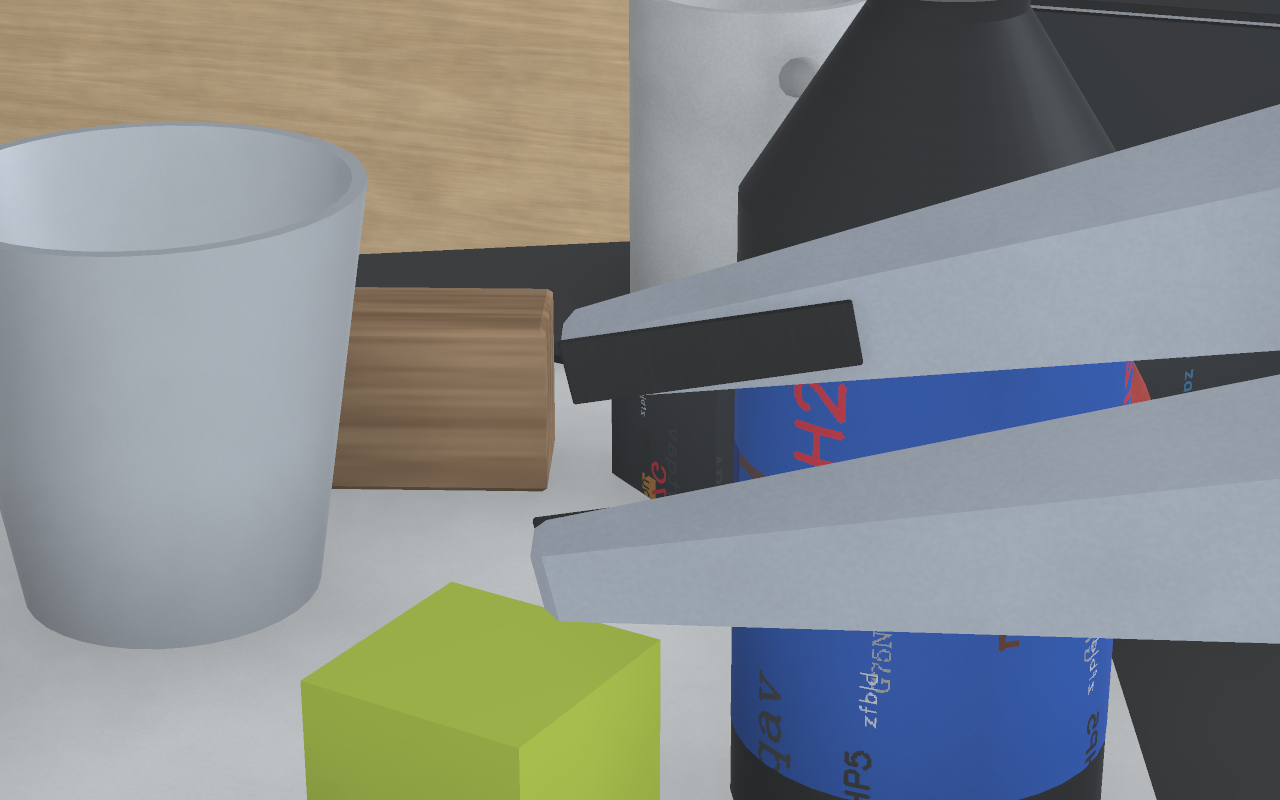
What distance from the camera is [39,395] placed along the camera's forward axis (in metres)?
0.502

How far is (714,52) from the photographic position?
26.07 inches

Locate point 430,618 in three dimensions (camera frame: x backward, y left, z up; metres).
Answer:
(-0.448, 0.035, -0.037)

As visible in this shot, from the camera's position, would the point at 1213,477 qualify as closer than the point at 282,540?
Yes

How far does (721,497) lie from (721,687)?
211 mm

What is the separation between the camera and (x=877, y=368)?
1.138 feet

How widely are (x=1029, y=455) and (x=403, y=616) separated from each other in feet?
0.574

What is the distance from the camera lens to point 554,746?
0.416 metres

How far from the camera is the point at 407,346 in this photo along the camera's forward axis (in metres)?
0.585

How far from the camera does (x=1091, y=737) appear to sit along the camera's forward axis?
0.455 meters

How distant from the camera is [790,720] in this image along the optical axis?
44.8cm

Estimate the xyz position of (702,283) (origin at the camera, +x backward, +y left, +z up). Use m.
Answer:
(-0.349, -0.008, 0.015)

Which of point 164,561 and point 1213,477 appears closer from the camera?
point 1213,477

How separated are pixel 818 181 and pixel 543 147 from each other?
2.683 meters

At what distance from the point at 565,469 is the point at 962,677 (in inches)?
7.58

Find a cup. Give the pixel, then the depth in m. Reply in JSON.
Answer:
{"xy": [172, 373], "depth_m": 0.497}

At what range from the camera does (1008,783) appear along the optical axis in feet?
1.454

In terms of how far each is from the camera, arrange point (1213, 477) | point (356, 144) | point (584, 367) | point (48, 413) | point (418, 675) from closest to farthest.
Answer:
point (1213, 477)
point (584, 367)
point (418, 675)
point (48, 413)
point (356, 144)
